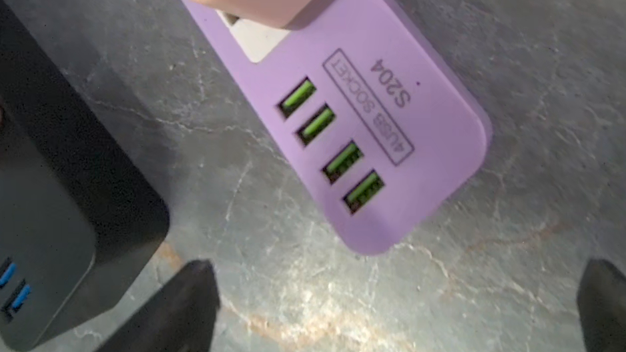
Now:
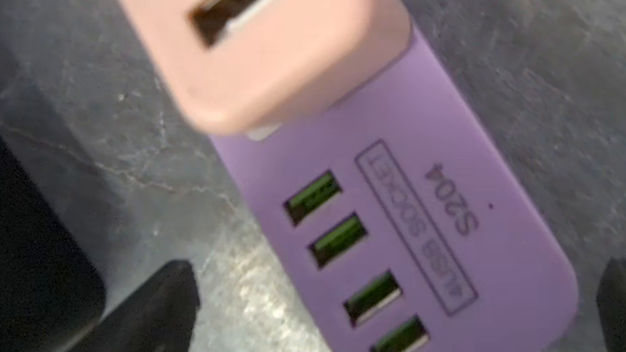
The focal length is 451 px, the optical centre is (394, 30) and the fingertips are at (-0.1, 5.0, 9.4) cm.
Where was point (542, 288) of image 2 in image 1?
[460, 137]
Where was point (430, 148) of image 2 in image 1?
[373, 48]
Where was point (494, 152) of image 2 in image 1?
[417, 44]
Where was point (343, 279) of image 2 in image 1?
[321, 152]
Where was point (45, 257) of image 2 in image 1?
[125, 185]
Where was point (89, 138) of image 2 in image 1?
[150, 101]
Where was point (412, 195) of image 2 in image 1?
[364, 84]
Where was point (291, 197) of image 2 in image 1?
[282, 100]
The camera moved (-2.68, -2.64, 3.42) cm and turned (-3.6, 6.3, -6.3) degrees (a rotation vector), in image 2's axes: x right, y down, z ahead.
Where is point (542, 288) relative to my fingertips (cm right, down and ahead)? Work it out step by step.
Same point in image 1: (460, 137)
Lens distortion: small
Corrected for the turn = (460, 137) rotated by (3.6, -6.3, 6.3) degrees = (399, 110)
Disparity in y = 110 − 288 = -178 px
Pixels from centre = 110 − 30 = 80 px
Depth = (focal length × move down − pixels from centre × move ahead) ÷ disparity = (451 × (-2.64) − 80 × 3.42) ÷ (-178) = (-1190.64 − 273.6) ÷ (-178) = -1464.24 ÷ (-178) = 8.2 cm
Right of the camera ≈ 2.7 cm
Down from the camera ≈ 4.4 cm
Offset = (right, down, depth) − fingertips = (2.7, 4.4, 8.2) − (-0.1, 5.0, 9.4) = (2.8, -0.6, -1.2) cm
Would closing now pinch that exact spot? maybe
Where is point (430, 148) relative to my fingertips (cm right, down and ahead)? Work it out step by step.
Same point in image 1: (373, 48)
Lens distortion: small
Corrected for the turn = (373, 48) rotated by (3.6, -6.3, 6.3) degrees = (323, 15)
Disparity in y = 15 − 148 = -133 px
Pixels from centre = 15 − 30 = -15 px
Depth = (focal length × move down − pixels from centre × move ahead) ÷ disparity = (451 × (-2.64) − (-15) × 3.42) ÷ (-133) = (-1190.64 − (-51.3)) ÷ (-133) = -1139.34 ÷ (-133) = 8.6 cm
Right of the camera = (x − centre x) × depth ÷ focal length = (430 − 394) × 8.6 ÷ 451 = 0.7 cm
Down from the camera = (y − centre y) × depth ÷ focal length = (148 − 30) × 8.6 ÷ 451 = 2.3 cm
Offset = (right, down, depth) − fingertips = (0.7, 2.3, 8.6) − (-0.1, 5.0, 9.4) = (0.8, -2.7, -0.8) cm
Would closing now pinch that exact spot? no
